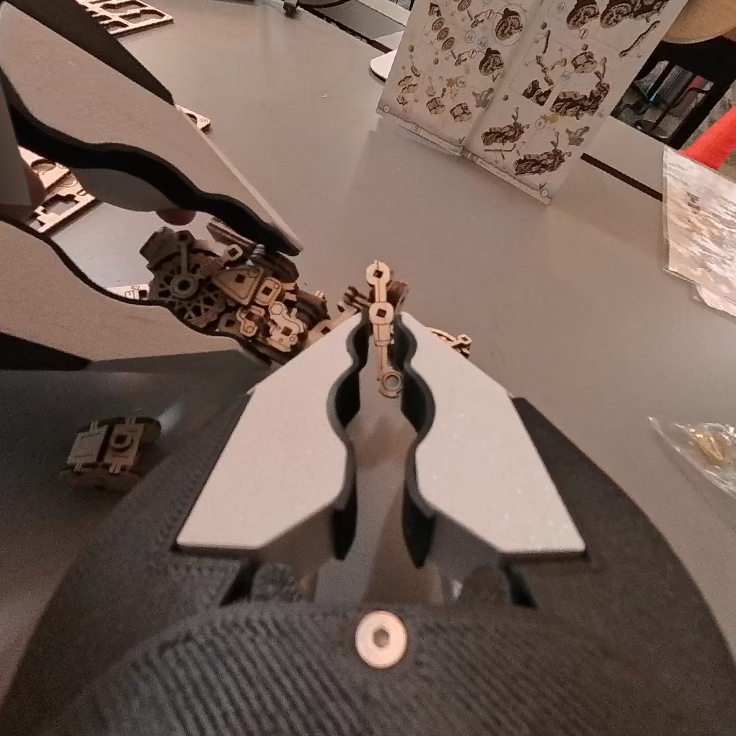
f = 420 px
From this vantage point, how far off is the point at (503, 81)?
Approx. 32.1 cm.
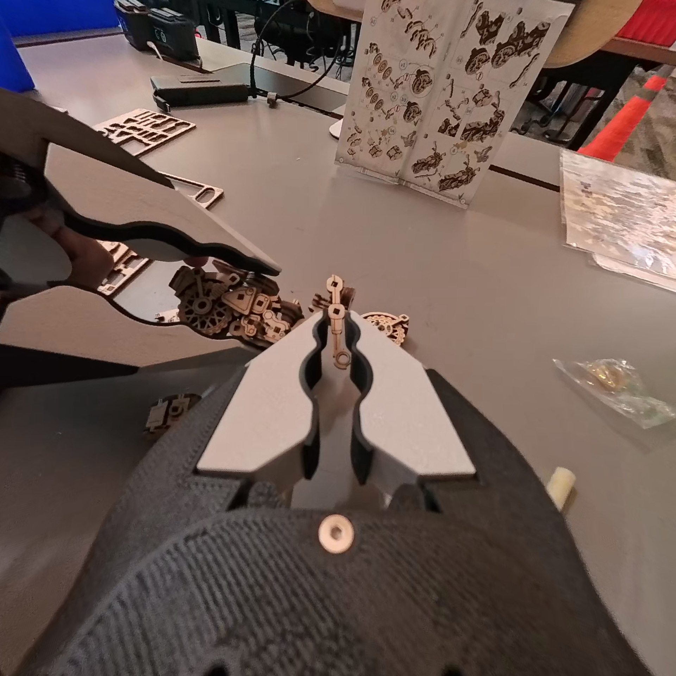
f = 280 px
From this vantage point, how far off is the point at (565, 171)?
Approx. 42.1 cm.
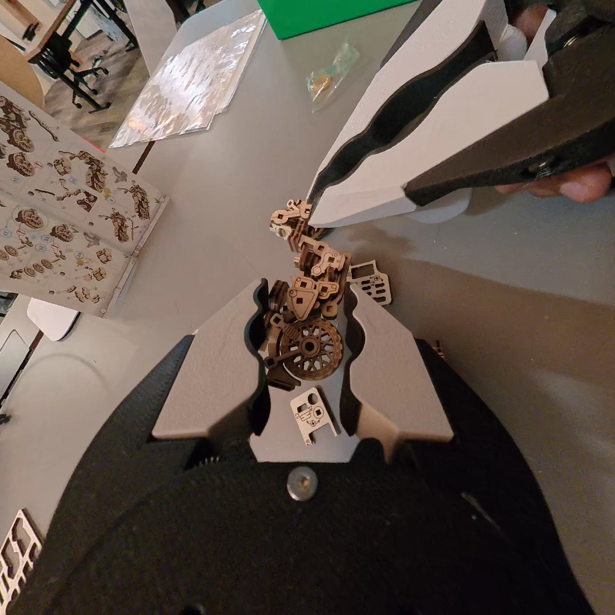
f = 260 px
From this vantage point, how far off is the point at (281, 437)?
Approx. 17.3 cm.
